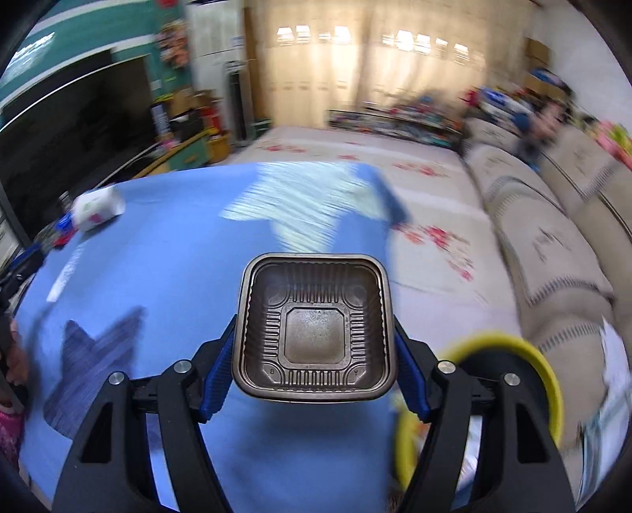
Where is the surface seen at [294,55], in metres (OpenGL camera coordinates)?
(-0.205, 2.143, -1.876)

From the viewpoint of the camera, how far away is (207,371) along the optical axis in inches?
2.68

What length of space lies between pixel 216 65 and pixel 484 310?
2.764m

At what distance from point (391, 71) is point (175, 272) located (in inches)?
104.09

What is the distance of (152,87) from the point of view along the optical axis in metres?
1.264

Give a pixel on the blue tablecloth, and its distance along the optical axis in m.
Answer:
(190, 253), 0.248 m

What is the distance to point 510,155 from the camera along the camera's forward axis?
3.702 ft

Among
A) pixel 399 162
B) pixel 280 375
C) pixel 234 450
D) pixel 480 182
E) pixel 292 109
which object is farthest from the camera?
pixel 292 109

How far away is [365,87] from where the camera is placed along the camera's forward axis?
2028 millimetres

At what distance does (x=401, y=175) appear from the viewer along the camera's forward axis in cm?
141.3

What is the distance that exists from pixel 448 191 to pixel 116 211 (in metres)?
1.568

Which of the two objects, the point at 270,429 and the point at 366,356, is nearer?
the point at 366,356

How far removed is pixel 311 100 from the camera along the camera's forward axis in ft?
7.349

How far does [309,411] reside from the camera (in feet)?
0.476

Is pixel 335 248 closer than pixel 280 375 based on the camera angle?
No

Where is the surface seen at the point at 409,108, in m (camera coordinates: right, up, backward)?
(0.944, 1.482, -1.921)

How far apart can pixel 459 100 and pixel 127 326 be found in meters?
2.841

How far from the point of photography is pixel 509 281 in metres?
0.808

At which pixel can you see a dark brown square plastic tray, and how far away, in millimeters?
[315, 330], 100 millimeters
